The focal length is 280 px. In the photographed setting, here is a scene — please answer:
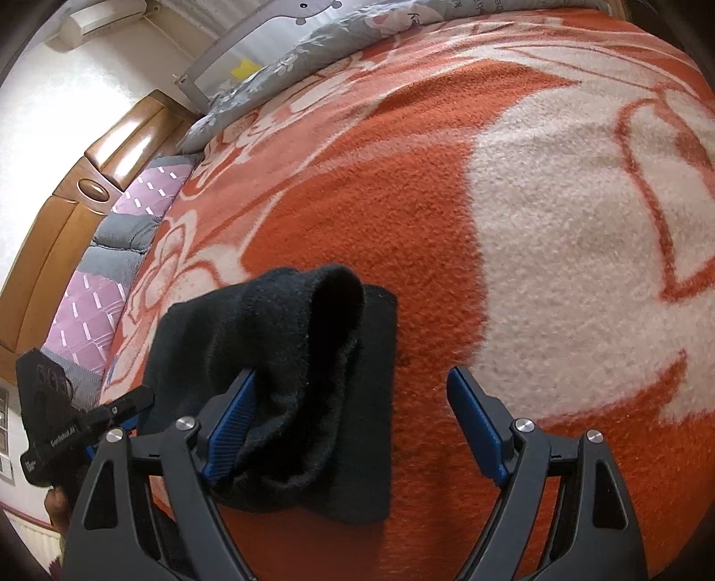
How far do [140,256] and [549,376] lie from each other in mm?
1113

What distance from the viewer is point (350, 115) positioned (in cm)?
36.2

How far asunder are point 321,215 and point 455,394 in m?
0.223

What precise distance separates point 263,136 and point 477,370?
0.688m

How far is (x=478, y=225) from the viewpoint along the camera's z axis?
6.51 inches

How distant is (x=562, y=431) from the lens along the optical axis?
0.296 ft

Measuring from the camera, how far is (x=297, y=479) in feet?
0.325

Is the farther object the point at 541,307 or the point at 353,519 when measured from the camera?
the point at 541,307

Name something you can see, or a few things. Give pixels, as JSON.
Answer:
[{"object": "pants", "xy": [277, 322]}, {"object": "wooden headboard", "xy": [67, 224]}]

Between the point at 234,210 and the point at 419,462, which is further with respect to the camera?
the point at 234,210

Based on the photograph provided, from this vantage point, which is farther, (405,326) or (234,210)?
(234,210)

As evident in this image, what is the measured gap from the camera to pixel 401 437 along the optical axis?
0.135m

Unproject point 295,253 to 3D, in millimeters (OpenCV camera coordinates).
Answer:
(-58, -41, 266)

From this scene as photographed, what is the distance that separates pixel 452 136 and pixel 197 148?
1277mm

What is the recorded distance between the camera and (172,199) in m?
0.913

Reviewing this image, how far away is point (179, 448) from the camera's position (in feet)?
0.193

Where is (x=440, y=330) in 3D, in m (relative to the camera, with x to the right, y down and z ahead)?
(0.050, 0.020, 0.152)

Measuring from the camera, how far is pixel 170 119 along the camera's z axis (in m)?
1.154
